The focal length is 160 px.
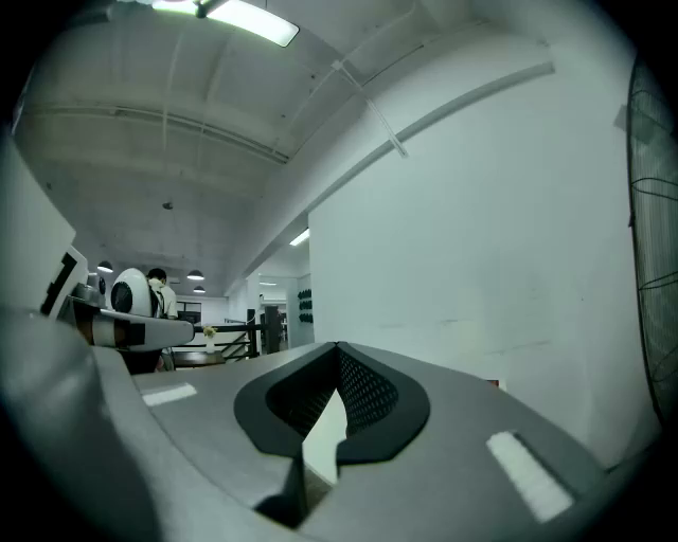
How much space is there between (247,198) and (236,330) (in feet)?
9.354

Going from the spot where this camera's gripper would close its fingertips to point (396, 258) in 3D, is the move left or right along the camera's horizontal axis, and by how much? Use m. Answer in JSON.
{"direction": "right", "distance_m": 0.308}

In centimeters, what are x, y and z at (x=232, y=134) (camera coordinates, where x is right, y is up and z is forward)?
(-135.6, 165.9, 145.2)

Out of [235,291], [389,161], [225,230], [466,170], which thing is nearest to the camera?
[466,170]

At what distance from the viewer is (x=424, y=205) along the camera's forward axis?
28.40 inches

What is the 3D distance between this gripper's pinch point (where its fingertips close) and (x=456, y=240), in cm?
73.3

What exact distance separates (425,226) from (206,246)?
21.112 ft

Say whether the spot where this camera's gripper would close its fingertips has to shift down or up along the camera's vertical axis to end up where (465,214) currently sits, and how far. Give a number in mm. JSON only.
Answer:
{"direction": "up", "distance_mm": 277}

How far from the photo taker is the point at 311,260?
4.538ft

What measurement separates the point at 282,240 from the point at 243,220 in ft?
8.677

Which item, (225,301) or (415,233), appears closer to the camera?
(415,233)

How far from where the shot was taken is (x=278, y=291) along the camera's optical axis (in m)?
5.040

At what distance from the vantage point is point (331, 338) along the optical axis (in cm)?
108.6

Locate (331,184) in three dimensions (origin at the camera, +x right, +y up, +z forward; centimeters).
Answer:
(-6.8, 66.2, 122.2)

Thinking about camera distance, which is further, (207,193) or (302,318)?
(302,318)

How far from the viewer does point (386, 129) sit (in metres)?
0.864

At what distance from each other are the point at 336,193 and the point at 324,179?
0.712ft

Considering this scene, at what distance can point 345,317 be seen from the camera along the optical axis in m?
1.015

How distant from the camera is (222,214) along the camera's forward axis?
3431 mm

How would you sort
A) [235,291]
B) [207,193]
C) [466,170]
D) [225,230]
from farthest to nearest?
[235,291]
[225,230]
[207,193]
[466,170]

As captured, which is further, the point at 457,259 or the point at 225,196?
the point at 225,196

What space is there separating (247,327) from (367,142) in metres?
2.409

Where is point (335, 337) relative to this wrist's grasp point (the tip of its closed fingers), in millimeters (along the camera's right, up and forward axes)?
(-22, -451, 953)

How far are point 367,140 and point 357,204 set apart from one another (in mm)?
527

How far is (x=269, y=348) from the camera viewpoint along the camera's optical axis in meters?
1.948

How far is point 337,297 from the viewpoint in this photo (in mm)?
1092

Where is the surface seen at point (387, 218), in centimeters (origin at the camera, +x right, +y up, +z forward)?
(27.6, 27.1, 87.8)
